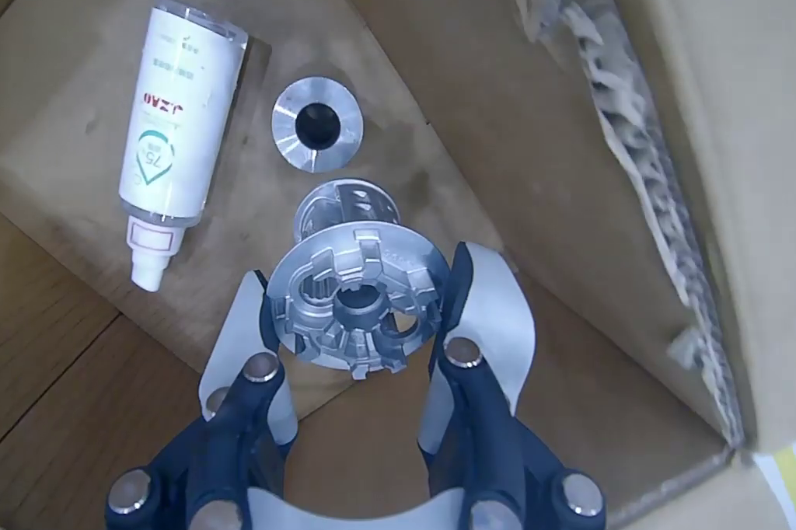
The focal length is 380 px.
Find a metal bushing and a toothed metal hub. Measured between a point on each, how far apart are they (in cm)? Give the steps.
Metal bushing: pixel (317, 121), depth: about 19.7 cm
Toothed metal hub: pixel (353, 299), depth: about 11.9 cm
Offset across the image: about 8.8 cm
Depth offset = 19.7 - 11.9 = 7.8 cm
Straight-line distance = sqrt(offset across the image^2 + depth offset^2) = sqrt(8.8^2 + 7.8^2) = 11.8 cm
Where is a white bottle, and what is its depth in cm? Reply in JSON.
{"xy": [179, 134], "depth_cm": 17.2}
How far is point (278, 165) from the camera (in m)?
0.22
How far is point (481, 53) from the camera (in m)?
0.11
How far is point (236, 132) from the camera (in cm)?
20.8
